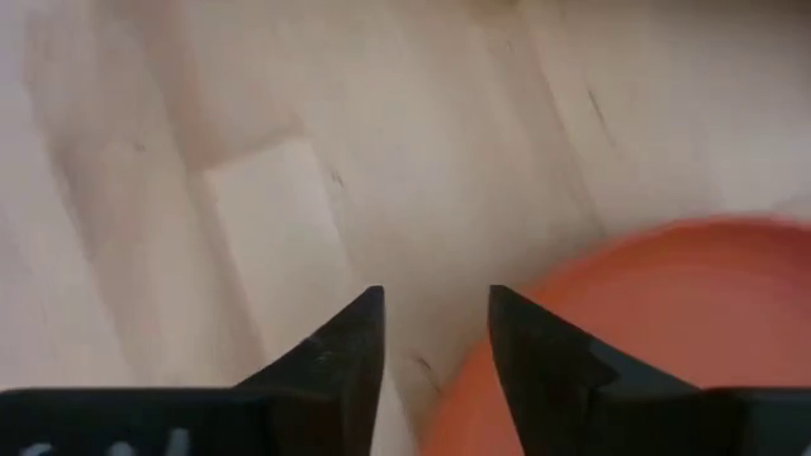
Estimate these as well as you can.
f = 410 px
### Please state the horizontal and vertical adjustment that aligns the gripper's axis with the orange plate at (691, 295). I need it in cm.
Move the gripper 10.0 cm to the right and 2.3 cm down.

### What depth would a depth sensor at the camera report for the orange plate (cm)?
15.7 cm.

